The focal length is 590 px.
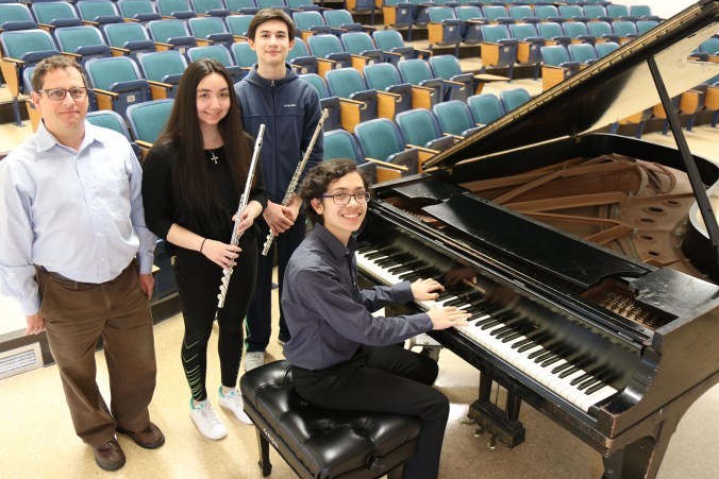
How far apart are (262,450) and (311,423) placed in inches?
18.9

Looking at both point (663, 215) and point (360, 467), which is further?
point (663, 215)

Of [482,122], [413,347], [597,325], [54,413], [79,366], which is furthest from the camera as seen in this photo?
[482,122]

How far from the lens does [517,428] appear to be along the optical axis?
2582 millimetres

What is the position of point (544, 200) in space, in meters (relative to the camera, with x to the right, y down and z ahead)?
(0.92, -0.20, 2.92)

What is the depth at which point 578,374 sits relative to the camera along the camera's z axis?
1.93 meters

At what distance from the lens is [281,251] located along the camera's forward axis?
9.90 feet

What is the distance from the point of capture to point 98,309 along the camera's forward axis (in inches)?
85.6

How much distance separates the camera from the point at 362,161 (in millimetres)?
4382

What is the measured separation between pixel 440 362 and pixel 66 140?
2160 mm

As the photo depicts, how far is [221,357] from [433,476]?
1068mm

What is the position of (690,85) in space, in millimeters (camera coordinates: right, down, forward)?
(1830, -852, 3253)

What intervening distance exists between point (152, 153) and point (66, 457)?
1383 millimetres

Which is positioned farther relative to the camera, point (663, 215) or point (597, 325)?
point (663, 215)

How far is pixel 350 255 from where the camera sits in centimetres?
218

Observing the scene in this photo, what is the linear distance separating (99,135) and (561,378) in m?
1.79

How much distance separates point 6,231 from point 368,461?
139cm

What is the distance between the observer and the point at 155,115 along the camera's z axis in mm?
4133

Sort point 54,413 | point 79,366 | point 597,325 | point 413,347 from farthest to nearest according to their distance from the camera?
point 413,347, point 54,413, point 79,366, point 597,325

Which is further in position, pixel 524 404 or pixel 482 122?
pixel 482 122

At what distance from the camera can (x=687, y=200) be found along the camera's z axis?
325cm

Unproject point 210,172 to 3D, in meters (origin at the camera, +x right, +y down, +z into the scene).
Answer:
(-0.57, -0.25, 2.23)

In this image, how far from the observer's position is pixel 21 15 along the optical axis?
6495mm
